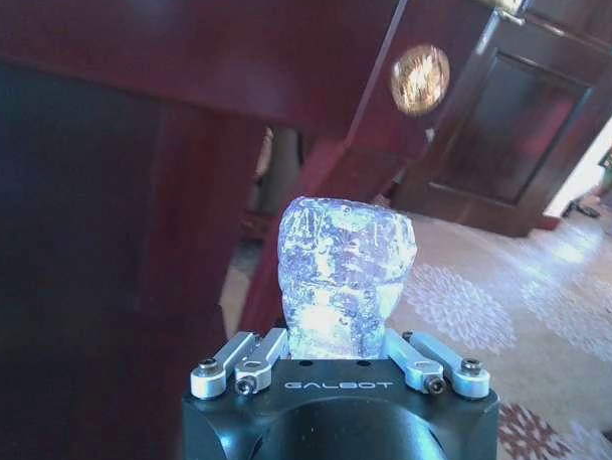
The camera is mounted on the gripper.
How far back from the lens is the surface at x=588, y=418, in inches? 43.5 in
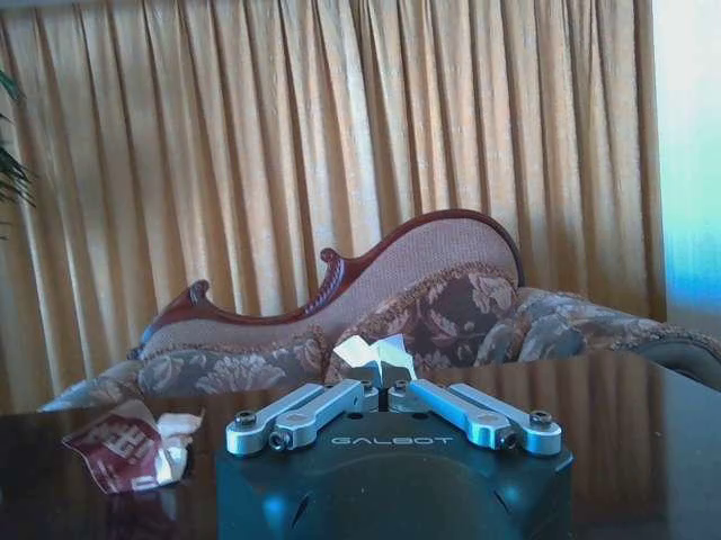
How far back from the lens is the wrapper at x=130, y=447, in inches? 17.0 in
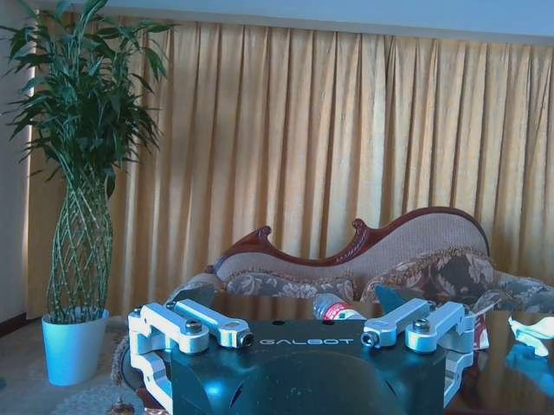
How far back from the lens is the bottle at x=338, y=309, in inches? 25.0 in
